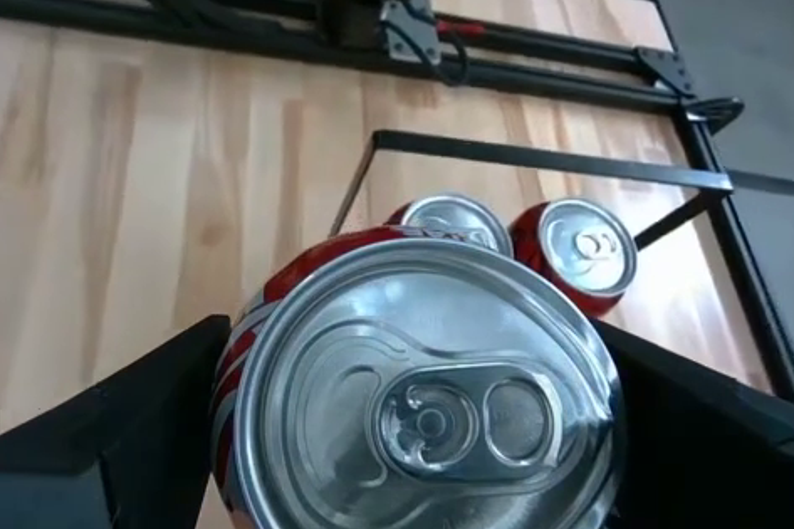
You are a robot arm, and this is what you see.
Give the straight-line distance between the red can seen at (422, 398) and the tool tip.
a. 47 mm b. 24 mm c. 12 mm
b

